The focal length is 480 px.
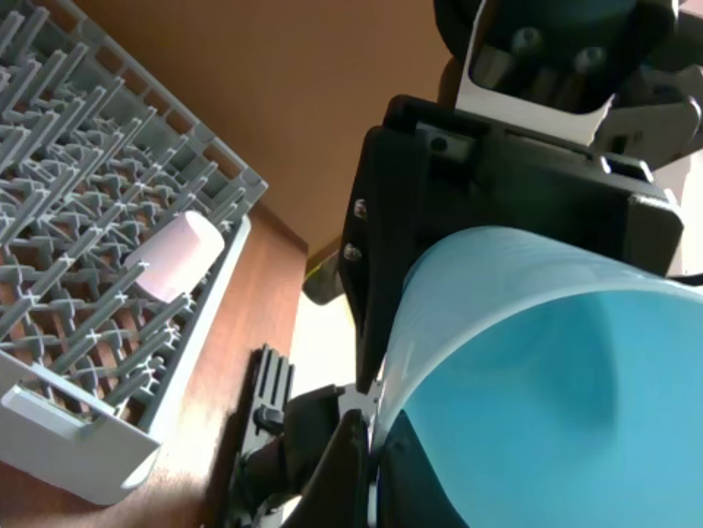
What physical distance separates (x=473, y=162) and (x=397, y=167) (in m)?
0.034

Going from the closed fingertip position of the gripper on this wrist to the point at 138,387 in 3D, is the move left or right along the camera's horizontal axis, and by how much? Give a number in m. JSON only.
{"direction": "left", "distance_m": 0.220}

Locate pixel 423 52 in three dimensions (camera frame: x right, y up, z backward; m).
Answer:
(0.116, 0.336, -0.749)

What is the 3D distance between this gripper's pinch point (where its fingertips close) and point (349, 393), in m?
0.382

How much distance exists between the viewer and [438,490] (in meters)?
0.062

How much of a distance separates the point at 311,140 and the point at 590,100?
71.1 centimetres

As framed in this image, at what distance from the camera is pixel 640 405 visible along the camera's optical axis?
0.118 meters

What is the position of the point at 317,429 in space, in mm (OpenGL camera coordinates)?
(-32, -157, -456)

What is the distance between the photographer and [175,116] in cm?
74.8

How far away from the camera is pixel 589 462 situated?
0.123m

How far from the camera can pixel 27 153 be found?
1.794 ft

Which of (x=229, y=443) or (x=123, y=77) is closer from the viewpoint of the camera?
(x=229, y=443)

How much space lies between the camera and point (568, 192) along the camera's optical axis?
0.159 metres

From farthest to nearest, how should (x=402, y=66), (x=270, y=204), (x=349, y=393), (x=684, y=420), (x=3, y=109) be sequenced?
(x=270, y=204), (x=402, y=66), (x=3, y=109), (x=349, y=393), (x=684, y=420)

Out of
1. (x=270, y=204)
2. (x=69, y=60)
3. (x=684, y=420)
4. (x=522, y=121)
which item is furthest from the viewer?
(x=270, y=204)

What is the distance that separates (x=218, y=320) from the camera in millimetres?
668

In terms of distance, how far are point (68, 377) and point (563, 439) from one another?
448 mm

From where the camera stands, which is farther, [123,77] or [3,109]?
[123,77]

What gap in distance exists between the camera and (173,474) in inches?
19.10

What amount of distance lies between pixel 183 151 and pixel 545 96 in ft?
2.214

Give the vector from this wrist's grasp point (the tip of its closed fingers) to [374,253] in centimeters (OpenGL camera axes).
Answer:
(0.2, 3.7, -5.1)

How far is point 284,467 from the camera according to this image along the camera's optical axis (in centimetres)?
48.0

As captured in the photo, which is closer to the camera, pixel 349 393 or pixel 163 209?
pixel 349 393

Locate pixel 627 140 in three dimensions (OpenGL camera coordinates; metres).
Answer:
(0.136, 0.061, -0.225)

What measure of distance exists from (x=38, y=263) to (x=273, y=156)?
0.438 metres

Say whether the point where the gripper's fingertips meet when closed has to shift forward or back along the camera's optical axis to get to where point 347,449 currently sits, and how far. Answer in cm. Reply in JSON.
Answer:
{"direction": "back", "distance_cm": 2.1}

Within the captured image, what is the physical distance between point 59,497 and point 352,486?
1.453 feet
